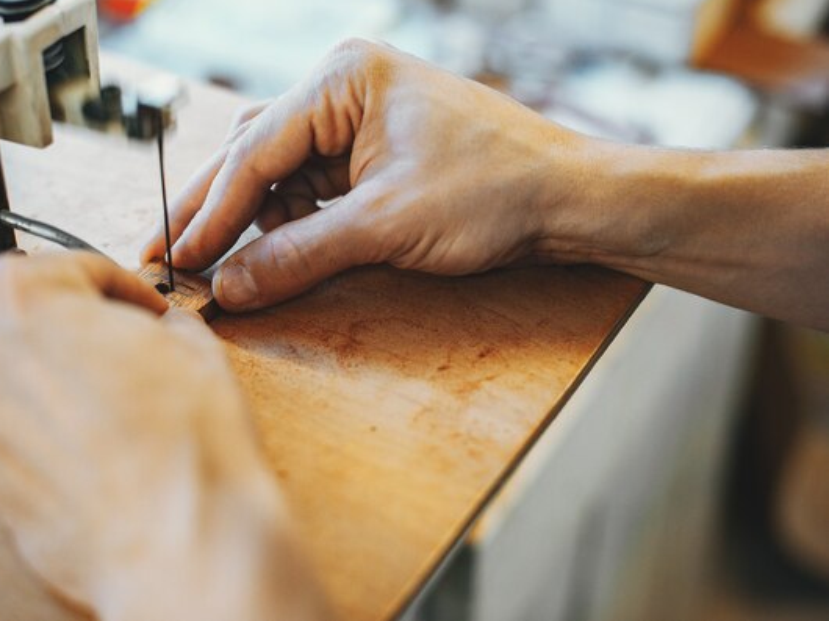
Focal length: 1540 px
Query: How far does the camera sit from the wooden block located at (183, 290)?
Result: 53.7 centimetres
